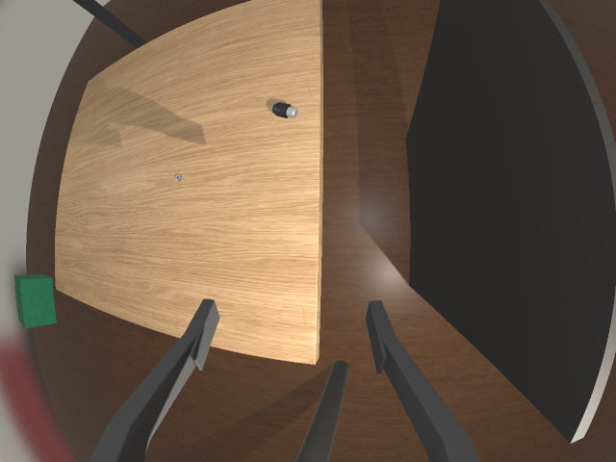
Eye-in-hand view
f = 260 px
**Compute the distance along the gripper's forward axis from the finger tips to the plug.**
286 millimetres in the pointing direction.

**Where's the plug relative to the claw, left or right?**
Confirmed: left.

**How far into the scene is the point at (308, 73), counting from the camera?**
It's roughly 357 millimetres from the lens.

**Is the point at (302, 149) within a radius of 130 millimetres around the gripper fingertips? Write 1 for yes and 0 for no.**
0

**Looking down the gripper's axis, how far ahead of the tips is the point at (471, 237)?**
Roughly 280 millimetres ahead of the tips.

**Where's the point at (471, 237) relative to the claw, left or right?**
Right for the point at (471, 237).

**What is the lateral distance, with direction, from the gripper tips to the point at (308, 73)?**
Estimate: 7 millimetres to the right.

